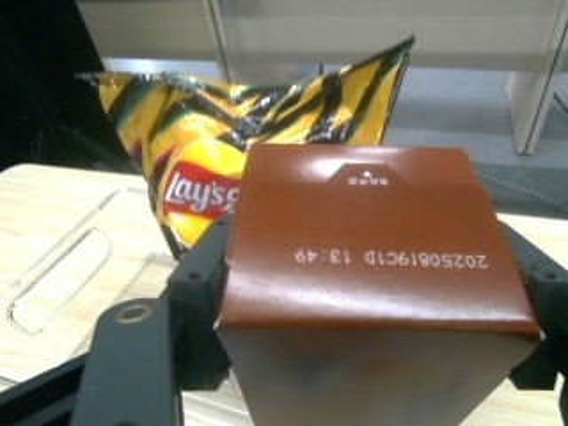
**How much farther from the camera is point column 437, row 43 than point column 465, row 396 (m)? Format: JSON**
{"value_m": 1.147}

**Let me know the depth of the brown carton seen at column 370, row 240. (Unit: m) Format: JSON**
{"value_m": 0.076}

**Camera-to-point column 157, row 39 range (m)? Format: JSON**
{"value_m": 1.553}

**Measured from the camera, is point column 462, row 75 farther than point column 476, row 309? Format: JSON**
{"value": true}

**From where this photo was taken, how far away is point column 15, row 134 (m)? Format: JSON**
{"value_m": 1.282}

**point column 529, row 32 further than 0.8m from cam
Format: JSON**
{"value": true}

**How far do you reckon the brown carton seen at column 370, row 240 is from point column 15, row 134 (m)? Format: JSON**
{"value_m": 1.498}

